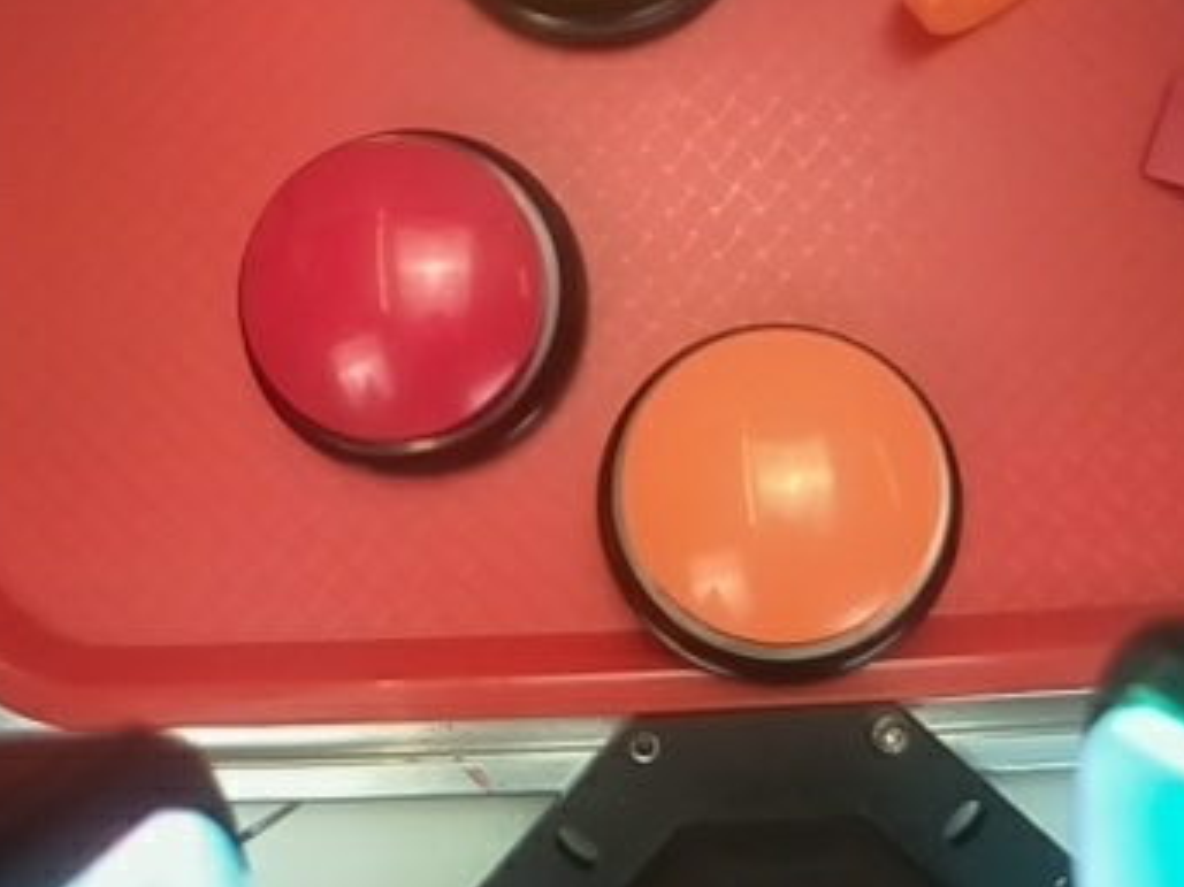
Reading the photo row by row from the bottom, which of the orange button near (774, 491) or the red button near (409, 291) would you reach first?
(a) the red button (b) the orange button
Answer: (b) the orange button
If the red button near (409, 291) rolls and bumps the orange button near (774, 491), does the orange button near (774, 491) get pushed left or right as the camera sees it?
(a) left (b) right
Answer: (b) right
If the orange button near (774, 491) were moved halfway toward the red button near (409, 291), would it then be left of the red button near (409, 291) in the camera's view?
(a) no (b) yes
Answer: (a) no
